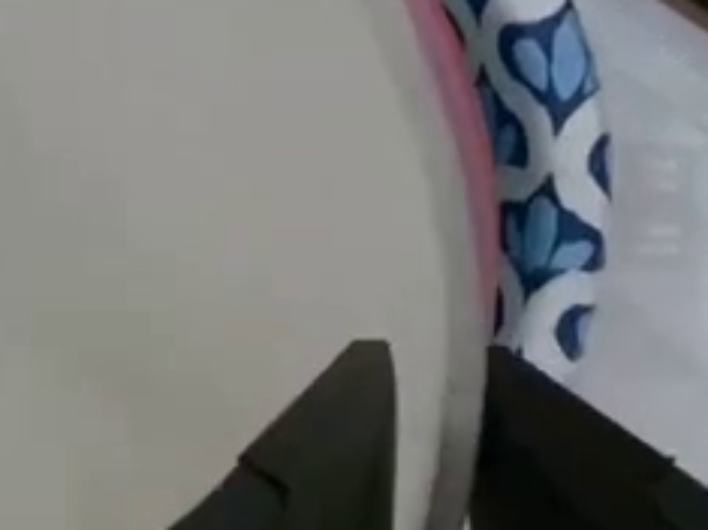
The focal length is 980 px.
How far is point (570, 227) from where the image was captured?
17.7 centimetres

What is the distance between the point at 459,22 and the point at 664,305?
99mm

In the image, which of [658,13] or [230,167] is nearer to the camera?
[230,167]

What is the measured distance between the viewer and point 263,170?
14.1cm

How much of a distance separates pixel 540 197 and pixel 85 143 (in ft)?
0.27

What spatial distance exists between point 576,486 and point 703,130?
183 mm

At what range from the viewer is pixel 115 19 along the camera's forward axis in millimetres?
140

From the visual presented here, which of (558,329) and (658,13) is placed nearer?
(558,329)

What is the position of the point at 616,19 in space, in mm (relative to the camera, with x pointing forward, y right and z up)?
(234, 63, 59)

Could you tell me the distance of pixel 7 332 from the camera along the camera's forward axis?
0.16m

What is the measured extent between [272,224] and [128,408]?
1.62 inches

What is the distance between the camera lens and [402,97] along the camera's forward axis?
0.13 meters

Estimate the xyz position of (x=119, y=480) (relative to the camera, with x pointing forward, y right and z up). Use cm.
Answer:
(15.7, -3.8, -3.4)

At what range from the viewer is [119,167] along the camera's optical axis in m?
0.15

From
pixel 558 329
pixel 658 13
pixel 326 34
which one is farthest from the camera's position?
pixel 658 13

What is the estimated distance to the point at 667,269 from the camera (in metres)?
0.24

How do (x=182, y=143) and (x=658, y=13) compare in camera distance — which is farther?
(x=658, y=13)

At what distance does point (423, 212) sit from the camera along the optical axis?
0.419 feet

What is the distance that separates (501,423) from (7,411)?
103 millimetres

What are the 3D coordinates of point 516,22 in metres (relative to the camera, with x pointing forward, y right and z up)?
(0.172, 0.029, 0.043)

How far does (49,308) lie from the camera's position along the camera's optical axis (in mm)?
159

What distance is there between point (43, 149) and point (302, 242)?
1.87 inches

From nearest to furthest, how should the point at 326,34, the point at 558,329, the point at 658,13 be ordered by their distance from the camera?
the point at 326,34 → the point at 558,329 → the point at 658,13
